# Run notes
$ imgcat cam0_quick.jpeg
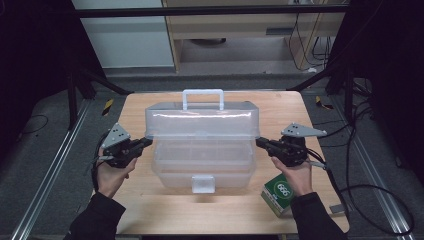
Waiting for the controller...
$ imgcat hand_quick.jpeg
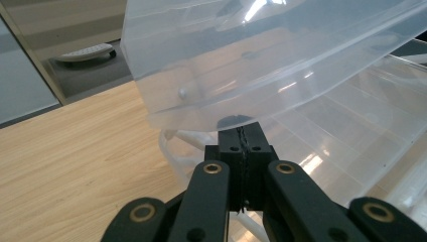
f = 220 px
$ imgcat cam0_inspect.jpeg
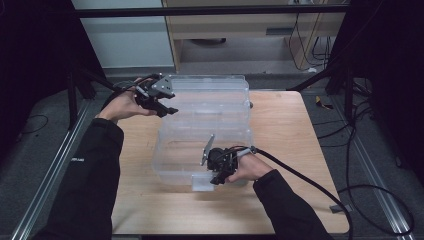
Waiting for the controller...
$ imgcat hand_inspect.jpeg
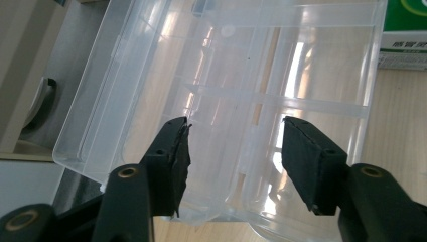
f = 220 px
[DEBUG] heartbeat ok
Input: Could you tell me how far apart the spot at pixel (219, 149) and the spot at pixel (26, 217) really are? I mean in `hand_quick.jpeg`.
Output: ~31.7 cm
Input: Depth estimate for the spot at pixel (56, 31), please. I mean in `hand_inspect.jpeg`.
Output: ~114.9 cm
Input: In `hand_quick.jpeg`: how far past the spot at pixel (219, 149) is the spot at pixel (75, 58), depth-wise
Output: ~155.8 cm
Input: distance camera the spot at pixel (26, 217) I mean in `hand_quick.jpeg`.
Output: ~26.8 cm
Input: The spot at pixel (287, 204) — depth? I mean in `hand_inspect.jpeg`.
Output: ~28.2 cm
